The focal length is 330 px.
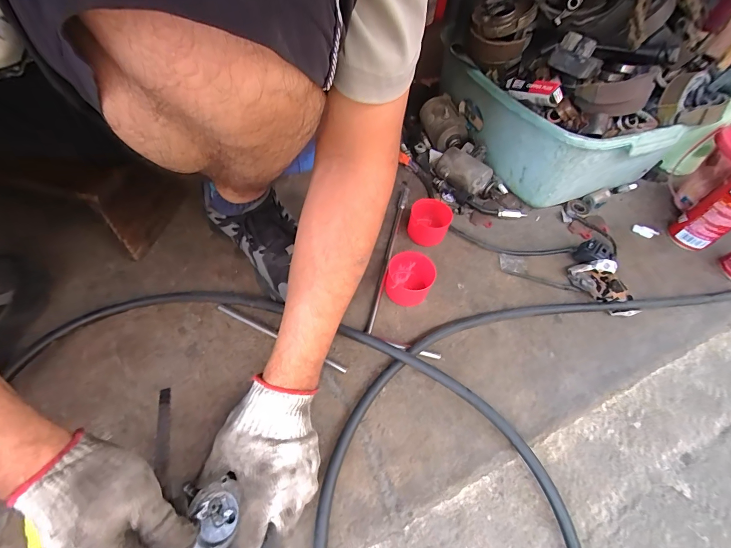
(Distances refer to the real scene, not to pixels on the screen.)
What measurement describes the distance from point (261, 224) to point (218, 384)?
20.5cm

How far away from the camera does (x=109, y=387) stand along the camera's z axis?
40.1cm

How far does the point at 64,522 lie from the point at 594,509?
0.50m

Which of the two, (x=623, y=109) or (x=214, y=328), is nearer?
(x=214, y=328)

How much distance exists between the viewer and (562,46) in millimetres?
490

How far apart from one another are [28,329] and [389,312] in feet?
1.58

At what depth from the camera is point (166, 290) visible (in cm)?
47.4

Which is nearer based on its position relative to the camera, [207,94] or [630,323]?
[207,94]

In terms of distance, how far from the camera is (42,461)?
0.772 feet

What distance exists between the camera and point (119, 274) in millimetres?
492

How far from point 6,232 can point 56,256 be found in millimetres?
103

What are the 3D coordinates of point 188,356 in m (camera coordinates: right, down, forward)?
(-0.225, 0.106, 0.424)

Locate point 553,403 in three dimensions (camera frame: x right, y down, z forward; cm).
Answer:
(24.0, 16.6, 42.5)

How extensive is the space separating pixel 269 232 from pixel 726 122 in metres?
0.86

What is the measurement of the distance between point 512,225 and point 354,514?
0.52 meters

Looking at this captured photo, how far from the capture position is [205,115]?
5.66 inches

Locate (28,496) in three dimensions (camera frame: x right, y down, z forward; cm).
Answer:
(-23.3, 15.4, 23.0)

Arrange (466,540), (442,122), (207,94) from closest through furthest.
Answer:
(207,94) → (466,540) → (442,122)

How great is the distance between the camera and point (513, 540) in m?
0.35

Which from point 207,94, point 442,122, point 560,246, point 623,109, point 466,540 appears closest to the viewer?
point 207,94

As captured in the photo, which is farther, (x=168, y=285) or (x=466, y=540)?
(x=168, y=285)

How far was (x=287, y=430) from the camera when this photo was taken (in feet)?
1.05

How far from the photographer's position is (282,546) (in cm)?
28.8
